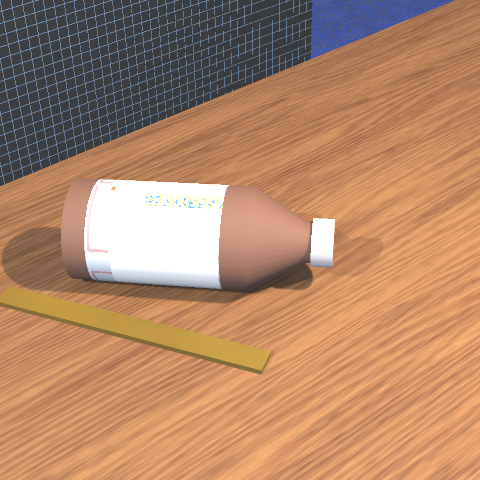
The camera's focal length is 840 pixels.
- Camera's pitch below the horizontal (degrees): 36 deg
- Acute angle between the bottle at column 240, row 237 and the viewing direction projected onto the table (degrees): 82 deg
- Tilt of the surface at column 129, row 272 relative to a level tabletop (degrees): 74 deg
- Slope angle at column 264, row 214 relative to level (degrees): 37 deg
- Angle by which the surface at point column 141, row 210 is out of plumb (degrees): 60 deg
